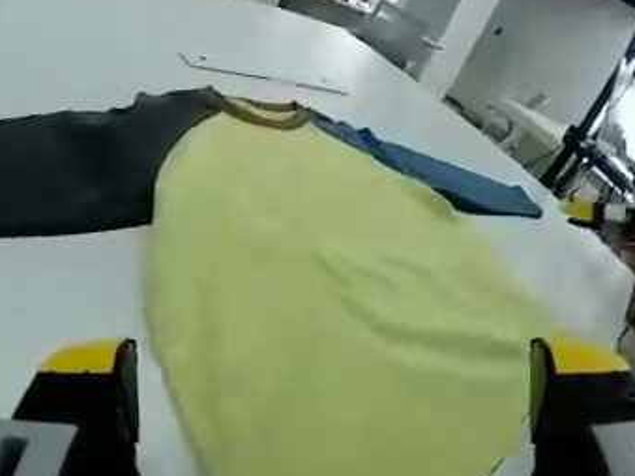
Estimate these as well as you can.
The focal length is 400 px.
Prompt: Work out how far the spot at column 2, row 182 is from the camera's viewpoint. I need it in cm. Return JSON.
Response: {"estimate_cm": 19.7}

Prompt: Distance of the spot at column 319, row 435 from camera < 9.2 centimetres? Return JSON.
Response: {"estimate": false}

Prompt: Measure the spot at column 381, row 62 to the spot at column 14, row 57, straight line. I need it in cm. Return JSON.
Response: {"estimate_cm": 93.8}

